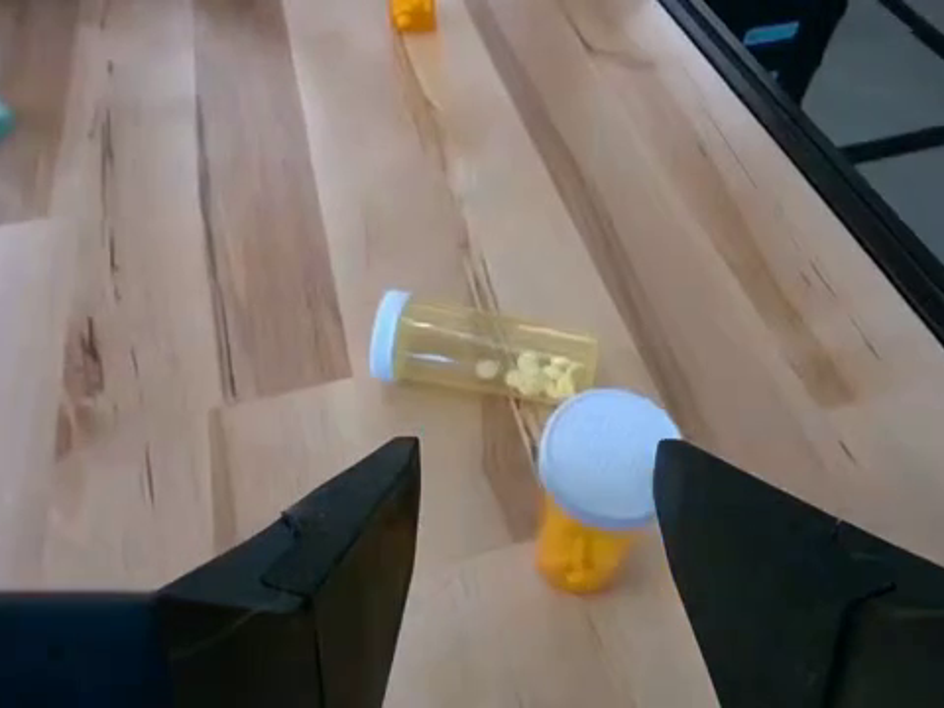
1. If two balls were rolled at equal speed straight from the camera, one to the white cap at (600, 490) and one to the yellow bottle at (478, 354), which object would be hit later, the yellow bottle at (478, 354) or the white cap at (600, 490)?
the yellow bottle
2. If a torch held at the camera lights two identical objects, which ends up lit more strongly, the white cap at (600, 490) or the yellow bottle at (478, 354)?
the white cap
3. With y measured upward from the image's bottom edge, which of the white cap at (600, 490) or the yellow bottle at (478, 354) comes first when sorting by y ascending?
the white cap
